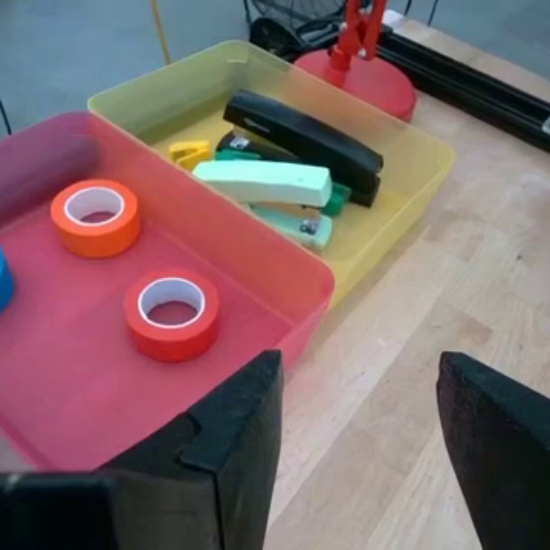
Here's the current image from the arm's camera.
If the goal is to get the yellow bin near column 165, row 106 farther from the photo's vertical midline, should I tap its left or right side? Answer: right
To slide the pink bin near column 48, row 365 to the horizontal centre of the photo, which way should it move, left or right? Answer: right
With x growing to the right, is centre_x minus the pink bin near column 48, row 365's x less than zero? Answer: no
